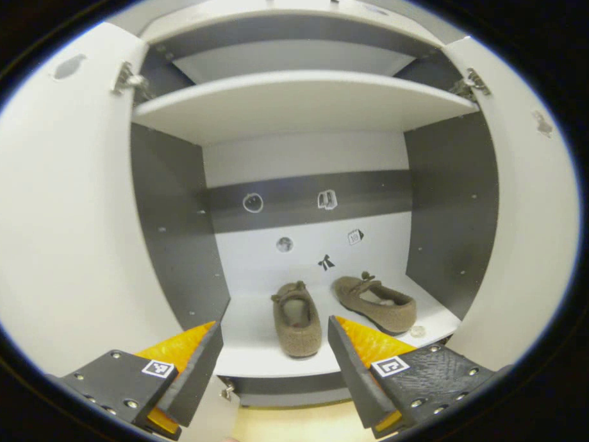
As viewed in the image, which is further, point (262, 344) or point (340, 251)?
point (340, 251)

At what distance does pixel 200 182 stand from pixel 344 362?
1.398 feet

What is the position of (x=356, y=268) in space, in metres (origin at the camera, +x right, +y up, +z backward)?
(0.160, -0.136, -0.496)

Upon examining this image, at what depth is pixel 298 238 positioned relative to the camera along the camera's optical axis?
1.556 ft

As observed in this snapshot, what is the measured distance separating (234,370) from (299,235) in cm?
35.4

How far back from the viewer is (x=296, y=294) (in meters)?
0.395

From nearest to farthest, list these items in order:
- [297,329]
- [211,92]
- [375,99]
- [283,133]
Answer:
[211,92]
[375,99]
[297,329]
[283,133]

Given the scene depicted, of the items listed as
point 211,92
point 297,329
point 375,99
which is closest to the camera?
point 211,92

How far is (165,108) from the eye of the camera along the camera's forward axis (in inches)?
6.60

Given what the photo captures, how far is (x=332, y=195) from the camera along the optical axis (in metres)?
0.455

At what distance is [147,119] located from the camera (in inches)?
7.04

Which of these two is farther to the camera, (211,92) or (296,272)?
(296,272)

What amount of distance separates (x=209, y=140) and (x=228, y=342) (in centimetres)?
46.4

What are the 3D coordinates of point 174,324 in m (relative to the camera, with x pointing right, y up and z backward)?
(-0.161, -0.165, -0.214)

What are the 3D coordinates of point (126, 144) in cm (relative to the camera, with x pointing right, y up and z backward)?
(-18.9, 10.3, -16.0)

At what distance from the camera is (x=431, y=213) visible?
15.66 inches

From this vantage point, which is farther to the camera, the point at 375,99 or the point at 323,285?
the point at 323,285

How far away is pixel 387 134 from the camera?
424 mm

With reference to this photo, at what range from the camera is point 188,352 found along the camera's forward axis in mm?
83

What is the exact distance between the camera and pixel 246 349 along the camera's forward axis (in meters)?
0.302

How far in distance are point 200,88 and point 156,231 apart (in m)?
0.207

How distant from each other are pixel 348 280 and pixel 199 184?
40.3 centimetres

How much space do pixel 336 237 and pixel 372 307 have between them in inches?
8.11
